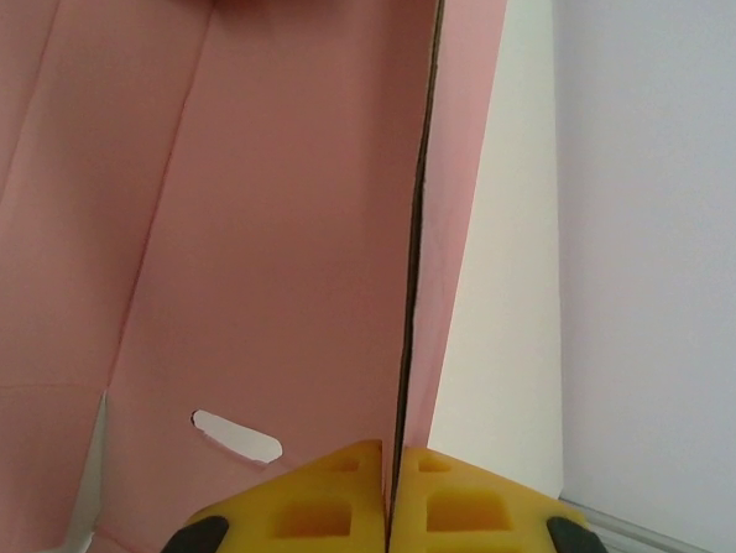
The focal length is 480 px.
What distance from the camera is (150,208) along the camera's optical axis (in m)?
0.160

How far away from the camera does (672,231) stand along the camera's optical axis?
0.437 m

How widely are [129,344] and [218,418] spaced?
3.9 cm

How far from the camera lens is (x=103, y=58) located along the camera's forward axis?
13.8cm

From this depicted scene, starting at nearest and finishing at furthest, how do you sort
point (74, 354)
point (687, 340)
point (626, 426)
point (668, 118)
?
point (74, 354) → point (668, 118) → point (687, 340) → point (626, 426)

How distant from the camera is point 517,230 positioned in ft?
1.174

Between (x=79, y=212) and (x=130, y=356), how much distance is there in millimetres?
50

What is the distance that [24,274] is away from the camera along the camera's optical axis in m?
0.133

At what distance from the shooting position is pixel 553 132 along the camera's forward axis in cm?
40.1

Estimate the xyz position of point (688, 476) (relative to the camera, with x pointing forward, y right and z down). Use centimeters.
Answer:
(52.5, 35.7, 22.4)

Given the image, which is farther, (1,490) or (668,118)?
(668,118)

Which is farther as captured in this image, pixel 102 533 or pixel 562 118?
pixel 562 118

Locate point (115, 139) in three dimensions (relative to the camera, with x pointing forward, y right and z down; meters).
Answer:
(0.146, -0.076, -0.041)

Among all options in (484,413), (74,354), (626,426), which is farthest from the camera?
(626,426)

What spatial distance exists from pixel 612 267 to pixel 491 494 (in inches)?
18.76

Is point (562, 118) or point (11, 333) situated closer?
point (11, 333)

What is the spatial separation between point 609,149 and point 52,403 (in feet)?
1.513

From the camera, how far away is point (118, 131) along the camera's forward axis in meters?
0.146

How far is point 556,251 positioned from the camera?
1.447ft

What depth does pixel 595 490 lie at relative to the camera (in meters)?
0.612

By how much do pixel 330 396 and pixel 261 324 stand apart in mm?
32

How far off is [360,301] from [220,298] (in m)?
0.047

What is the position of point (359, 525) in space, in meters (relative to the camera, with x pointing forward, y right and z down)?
(0.062, -0.001, 0.032)
